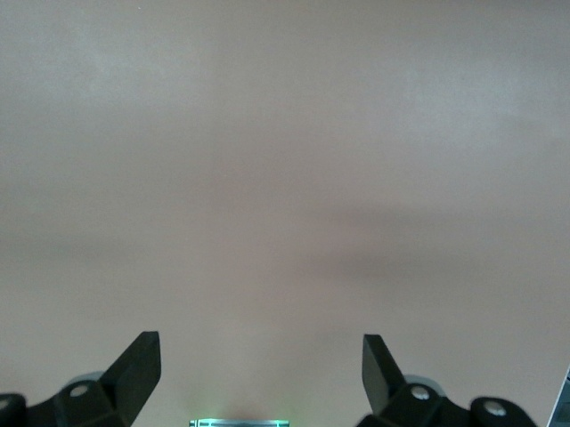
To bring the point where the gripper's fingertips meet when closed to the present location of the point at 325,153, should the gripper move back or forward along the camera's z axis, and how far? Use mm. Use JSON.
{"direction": "forward", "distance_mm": 396}

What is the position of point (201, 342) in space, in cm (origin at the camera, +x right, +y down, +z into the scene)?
(-15.6, 23.2, 62.7)

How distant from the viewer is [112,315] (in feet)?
1.962

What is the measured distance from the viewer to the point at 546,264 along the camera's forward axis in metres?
0.645

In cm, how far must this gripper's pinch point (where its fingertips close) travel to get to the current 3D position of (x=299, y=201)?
42.3

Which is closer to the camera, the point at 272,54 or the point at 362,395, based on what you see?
the point at 272,54

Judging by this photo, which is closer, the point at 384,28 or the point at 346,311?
the point at 384,28

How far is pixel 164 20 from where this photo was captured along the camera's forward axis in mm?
486

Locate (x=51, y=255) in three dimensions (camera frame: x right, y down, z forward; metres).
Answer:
(-0.388, 0.067, 0.561)

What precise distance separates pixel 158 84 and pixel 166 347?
452 mm

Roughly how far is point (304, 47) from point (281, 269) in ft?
1.183

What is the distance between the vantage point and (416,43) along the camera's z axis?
0.522 m

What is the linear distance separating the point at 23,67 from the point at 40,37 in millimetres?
49

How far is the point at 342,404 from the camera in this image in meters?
0.692

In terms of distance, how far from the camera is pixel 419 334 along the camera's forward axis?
662mm

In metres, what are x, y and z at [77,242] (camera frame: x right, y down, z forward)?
(-0.345, 0.045, 0.561)

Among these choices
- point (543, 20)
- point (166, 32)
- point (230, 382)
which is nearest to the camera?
point (166, 32)

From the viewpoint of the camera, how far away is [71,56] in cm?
48.8

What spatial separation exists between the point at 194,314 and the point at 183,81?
390 millimetres

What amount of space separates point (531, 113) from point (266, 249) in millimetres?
496

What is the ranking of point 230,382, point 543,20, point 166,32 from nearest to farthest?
point 166,32 → point 543,20 → point 230,382

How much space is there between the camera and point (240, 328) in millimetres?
627

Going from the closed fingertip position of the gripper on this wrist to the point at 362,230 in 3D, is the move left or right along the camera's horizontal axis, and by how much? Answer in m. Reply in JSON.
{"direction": "right", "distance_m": 0.142}

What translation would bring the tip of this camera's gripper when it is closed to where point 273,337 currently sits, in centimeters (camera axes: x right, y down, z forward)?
(-1.4, 16.8, 47.4)

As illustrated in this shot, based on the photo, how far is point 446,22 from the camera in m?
0.518

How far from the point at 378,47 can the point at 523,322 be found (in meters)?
0.593
